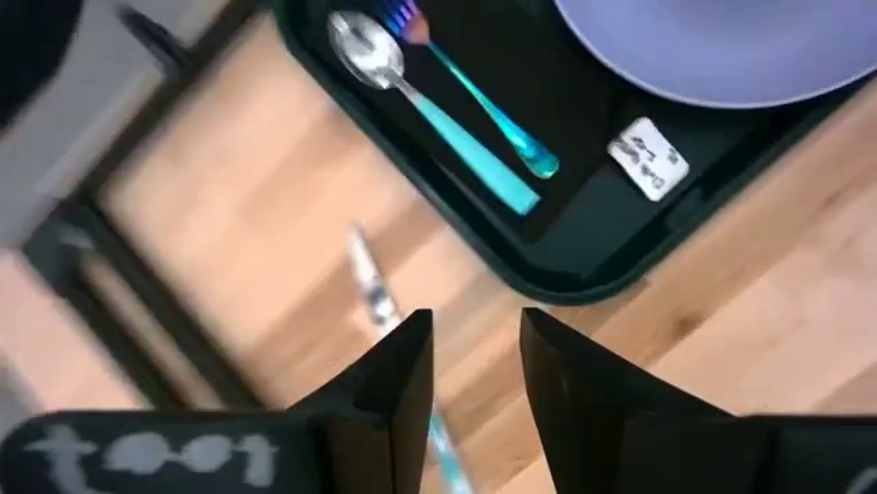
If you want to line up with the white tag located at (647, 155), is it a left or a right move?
Right, I think.

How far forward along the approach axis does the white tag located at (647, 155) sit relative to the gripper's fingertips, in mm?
The white tag located at (647, 155) is 223 millimetres ahead.

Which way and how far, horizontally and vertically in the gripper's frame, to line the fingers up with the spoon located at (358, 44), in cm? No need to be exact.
In the gripper's frame, pointing the fingers straight at the spoon located at (358, 44) calls for a shift of 7 centimetres left and 9 centimetres up.

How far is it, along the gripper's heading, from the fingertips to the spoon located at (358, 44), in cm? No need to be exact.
27 centimetres more.

